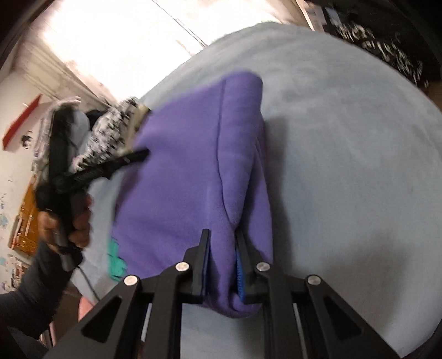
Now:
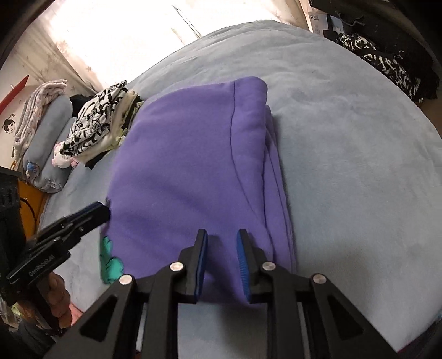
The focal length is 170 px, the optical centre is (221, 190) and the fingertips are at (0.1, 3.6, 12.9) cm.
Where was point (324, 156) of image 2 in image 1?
[314, 155]
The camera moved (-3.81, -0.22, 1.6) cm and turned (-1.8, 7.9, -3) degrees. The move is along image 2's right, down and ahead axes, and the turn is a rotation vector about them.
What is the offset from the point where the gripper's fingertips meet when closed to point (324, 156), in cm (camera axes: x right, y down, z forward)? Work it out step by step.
In image 1: (314, 155)
Lens distortion: too large to triangulate
Depth ≈ 17.4 cm
Right of the camera ≈ 12.3 cm
Down from the camera ≈ -4.0 cm
From the fingertips = (right, down, depth) − fingertips = (12.3, -4.0, 17.4) − (0.1, 3.6, 12.9) = (12.2, -7.6, 4.5) cm
If I closed now, would that point be between the fingertips? no
